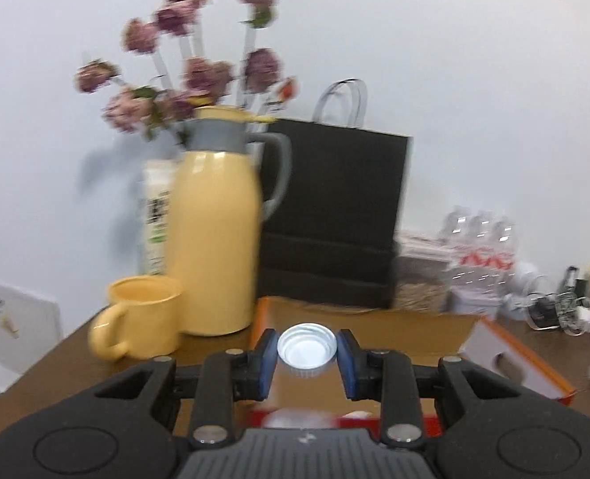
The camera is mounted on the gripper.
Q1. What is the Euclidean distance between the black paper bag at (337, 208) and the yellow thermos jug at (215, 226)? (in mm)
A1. 228 mm.

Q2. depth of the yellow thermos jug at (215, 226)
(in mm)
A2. 417 mm.

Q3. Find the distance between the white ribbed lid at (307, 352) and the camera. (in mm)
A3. 132 mm.

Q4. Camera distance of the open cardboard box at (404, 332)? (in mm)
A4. 441 mm.

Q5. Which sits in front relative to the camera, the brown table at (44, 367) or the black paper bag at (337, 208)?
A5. The brown table.

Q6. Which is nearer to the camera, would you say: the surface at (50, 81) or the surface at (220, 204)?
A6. The surface at (220, 204).

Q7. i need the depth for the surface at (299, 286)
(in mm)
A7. 580 mm.

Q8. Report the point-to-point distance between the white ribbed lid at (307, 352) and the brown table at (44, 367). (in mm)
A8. 358 mm.

